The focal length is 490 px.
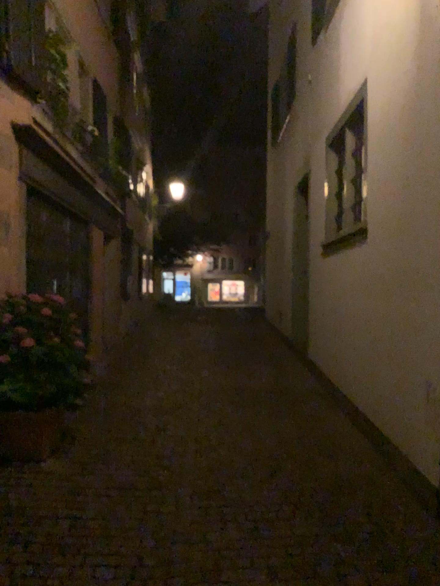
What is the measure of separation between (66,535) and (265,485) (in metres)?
1.33

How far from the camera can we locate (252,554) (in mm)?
2631

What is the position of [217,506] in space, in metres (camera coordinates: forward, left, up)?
(3.14, 0.01, -1.40)

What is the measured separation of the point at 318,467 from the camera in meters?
3.66

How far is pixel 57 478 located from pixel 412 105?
3.54 m

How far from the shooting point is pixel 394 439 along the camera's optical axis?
3627mm

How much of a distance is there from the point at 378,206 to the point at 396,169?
445 mm

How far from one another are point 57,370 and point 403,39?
11.6 ft

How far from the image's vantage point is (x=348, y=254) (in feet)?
16.4

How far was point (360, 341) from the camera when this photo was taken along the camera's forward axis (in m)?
4.52

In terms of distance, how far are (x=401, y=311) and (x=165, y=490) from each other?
80.8 inches

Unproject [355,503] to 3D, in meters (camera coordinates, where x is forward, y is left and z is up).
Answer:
(3.09, -0.85, -1.36)

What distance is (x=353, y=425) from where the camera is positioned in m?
4.46

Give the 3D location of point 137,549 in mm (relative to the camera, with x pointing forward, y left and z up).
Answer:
(2691, 444, -1432)

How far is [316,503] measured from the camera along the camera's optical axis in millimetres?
3113

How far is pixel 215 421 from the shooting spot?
4.78 metres

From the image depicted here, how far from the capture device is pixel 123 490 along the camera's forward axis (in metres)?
3.35
